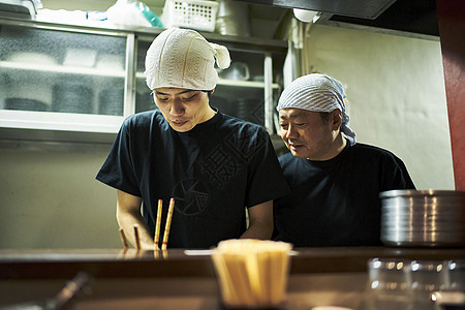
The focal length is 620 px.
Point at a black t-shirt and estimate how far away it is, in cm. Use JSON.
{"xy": [194, 175], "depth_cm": 196.4}
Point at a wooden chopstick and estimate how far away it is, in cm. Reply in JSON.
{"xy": [167, 224], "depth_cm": 166.8}
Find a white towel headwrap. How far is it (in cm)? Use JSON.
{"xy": [184, 61], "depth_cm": 189.6}
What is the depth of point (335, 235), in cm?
201.0
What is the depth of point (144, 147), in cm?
199.1
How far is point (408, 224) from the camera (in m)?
1.59
